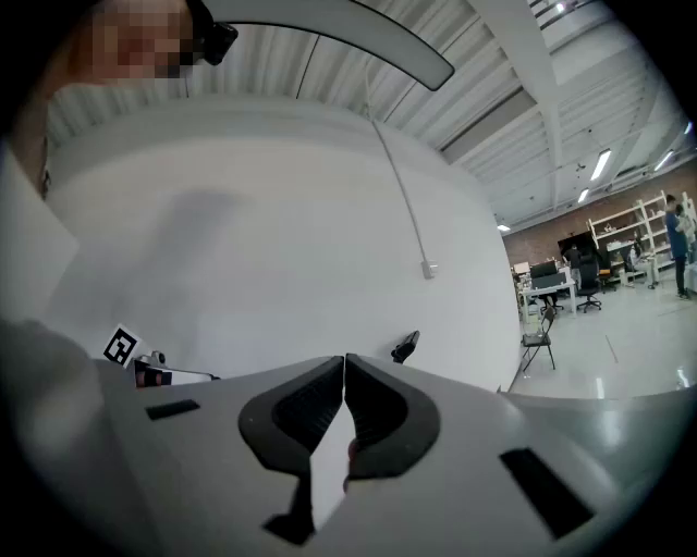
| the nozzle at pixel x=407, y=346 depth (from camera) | 47 centimetres. |
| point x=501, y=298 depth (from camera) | 135 centimetres. |
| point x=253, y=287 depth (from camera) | 48 centimetres. |
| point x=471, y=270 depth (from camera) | 110 centimetres. |
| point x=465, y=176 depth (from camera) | 162 centimetres. |
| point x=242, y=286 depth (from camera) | 47 centimetres. |
